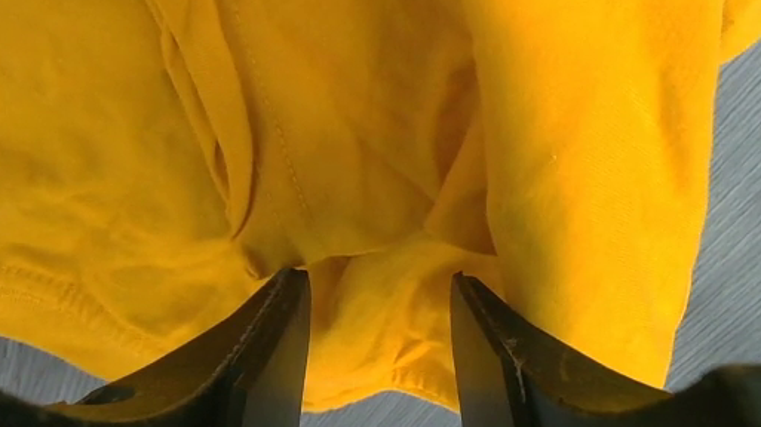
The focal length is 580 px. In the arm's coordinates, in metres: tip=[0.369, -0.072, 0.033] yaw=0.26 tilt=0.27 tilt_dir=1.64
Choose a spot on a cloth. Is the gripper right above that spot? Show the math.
Cloth: at (206, 71)
Going straight down, the gripper lands at: (377, 272)
Error right in the image ~ -0.037 m
Error up in the image ~ 0.053 m
Image right, in the arm's axes = (cos(yaw), sin(yaw)) = (cos(0.26), sin(0.26)) = (0.966, 0.257)
Image up, in the arm's axes = (-sin(yaw), cos(yaw)) = (-0.257, 0.966)
Move = error right * image right + error up * image up = -0.037 * (0.966, 0.257) + 0.053 * (-0.257, 0.966) = (-0.049, 0.042) m
Target = tip + move = (0.369, -0.072) + (-0.049, 0.042) = (0.320, -0.030) m
Distance to move = sqrt((-0.049)**2 + 0.042**2) = 0.065 m
Lined up (within 0.02 m)? 0.065 >= 0.02, so no
